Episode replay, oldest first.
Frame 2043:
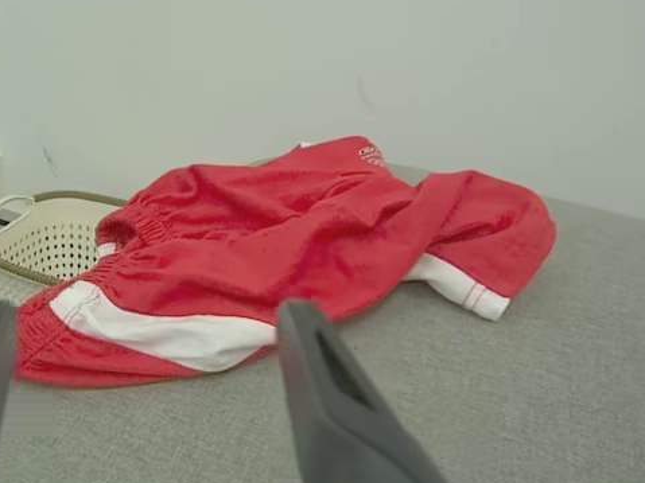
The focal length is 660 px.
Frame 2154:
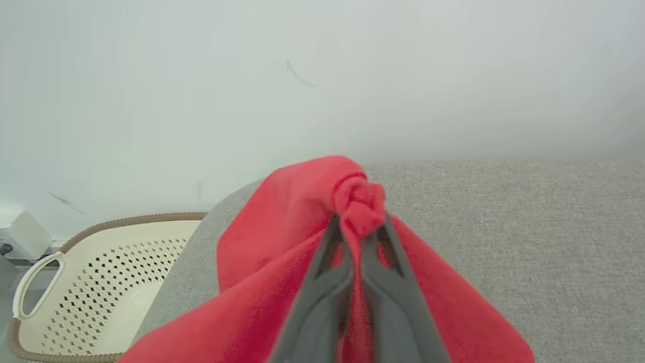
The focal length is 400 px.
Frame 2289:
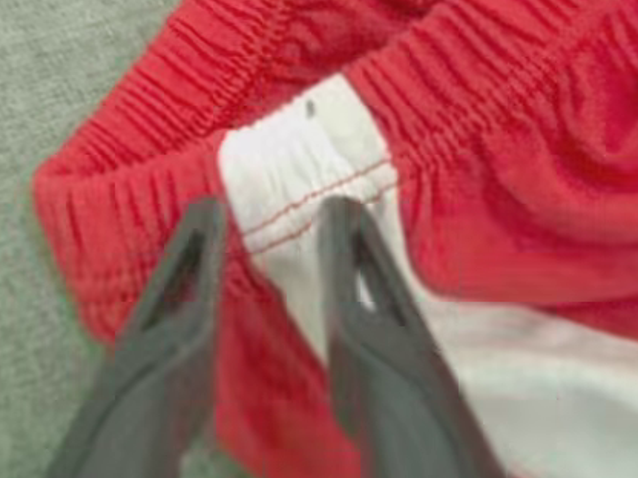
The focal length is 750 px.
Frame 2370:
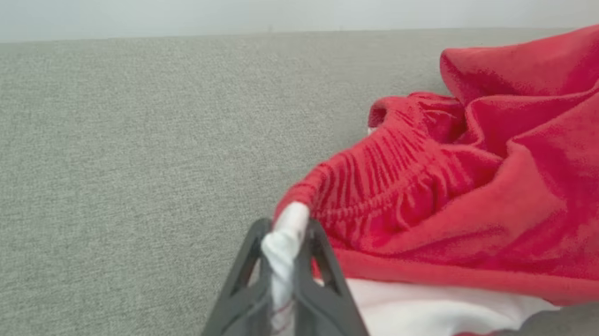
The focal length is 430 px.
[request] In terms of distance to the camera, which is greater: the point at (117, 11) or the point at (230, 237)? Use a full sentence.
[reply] In this photo, of the point at (117, 11) and the point at (230, 237), the more distant one is the point at (117, 11).
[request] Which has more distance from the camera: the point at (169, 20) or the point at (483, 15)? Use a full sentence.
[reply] Between the point at (483, 15) and the point at (169, 20), the one lying at greater depth is the point at (483, 15).
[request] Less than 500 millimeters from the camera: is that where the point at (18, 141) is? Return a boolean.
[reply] true
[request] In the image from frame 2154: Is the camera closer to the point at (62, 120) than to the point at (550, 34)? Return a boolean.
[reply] false
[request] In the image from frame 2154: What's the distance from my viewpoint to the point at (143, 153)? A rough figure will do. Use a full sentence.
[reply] The point at (143, 153) has a depth from the camera of 523 millimeters.
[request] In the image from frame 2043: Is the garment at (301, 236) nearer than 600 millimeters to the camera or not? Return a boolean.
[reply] true
